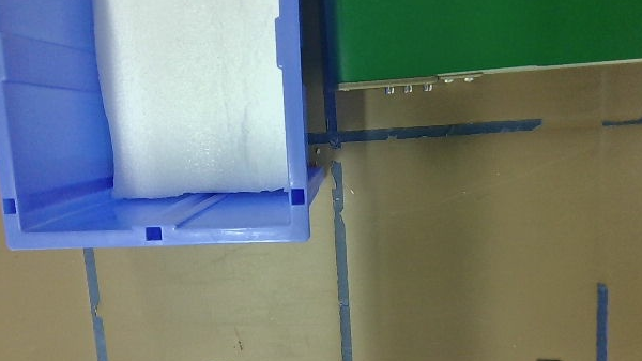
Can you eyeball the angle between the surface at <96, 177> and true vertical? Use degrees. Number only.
6
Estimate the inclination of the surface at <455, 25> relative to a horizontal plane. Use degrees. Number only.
1
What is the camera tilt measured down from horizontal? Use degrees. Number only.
82
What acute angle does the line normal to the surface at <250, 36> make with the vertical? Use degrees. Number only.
1
